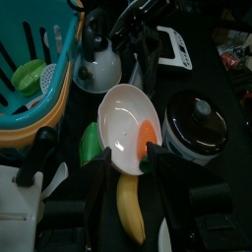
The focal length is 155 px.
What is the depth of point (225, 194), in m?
0.072
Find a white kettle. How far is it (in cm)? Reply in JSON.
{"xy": [98, 71], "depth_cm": 33.1}
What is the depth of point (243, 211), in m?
0.283
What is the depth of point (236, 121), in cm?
38.5
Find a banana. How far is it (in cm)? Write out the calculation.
Pixel: (130, 207)
Edge pixels: (117, 210), (139, 208)
Size in pixels = √((139 - 117)² + (210 - 208)²) = 22 px
True size ≈ 3.4 cm
Depth = focal length × true size / size in pixels = 155 × 3.4 / 22 = 24.0 cm
